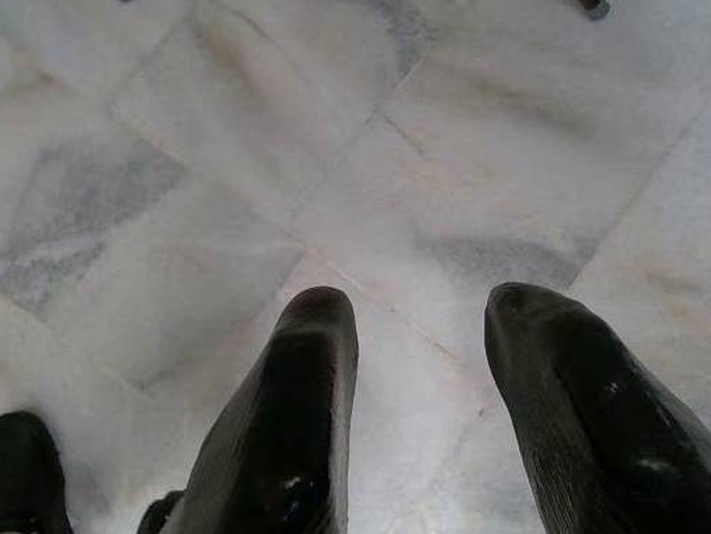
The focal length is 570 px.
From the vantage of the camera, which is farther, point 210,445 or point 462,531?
point 462,531

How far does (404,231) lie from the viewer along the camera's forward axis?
688 millimetres

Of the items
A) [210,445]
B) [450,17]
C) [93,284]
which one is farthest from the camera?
[450,17]

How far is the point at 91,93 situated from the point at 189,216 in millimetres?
207

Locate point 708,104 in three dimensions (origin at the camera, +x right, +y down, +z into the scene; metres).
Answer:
(0.479, -0.220, 0.738)

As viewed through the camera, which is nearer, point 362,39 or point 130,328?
point 130,328

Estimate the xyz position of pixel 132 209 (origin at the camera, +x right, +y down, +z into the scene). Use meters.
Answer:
(-0.271, -0.071, 0.679)

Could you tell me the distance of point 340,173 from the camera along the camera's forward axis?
2.289ft

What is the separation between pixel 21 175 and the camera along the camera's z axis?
682 millimetres

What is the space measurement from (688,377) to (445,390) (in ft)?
0.995

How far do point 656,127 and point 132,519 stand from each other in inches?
31.80

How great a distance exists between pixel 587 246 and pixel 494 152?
16.8 centimetres

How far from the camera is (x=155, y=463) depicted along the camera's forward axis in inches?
24.84

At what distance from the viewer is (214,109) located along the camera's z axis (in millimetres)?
706

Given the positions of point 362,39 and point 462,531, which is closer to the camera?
point 462,531

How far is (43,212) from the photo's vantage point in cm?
67.5

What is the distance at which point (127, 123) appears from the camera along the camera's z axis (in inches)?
27.47

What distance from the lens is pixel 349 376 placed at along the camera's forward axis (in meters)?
0.083

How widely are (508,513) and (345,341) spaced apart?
64.6 cm

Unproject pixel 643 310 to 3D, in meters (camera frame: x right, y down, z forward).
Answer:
(0.360, 0.055, 0.687)

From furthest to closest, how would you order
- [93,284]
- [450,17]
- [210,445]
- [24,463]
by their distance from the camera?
1. [450,17]
2. [93,284]
3. [24,463]
4. [210,445]

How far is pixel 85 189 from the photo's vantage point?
0.681 m

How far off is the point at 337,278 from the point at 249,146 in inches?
7.92
